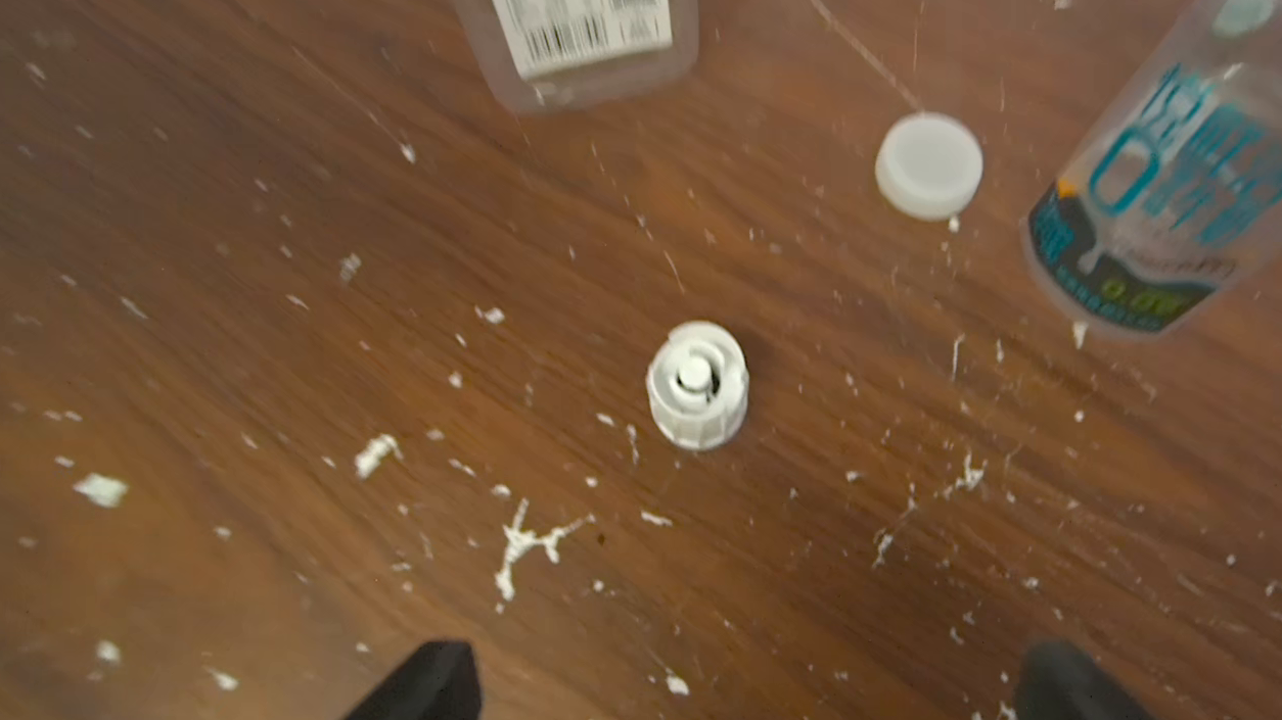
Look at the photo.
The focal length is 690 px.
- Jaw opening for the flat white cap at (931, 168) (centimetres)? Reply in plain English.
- The flat white cap at (931, 168): about 4.2 cm.
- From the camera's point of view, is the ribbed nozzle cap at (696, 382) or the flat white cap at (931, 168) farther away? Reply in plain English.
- the flat white cap
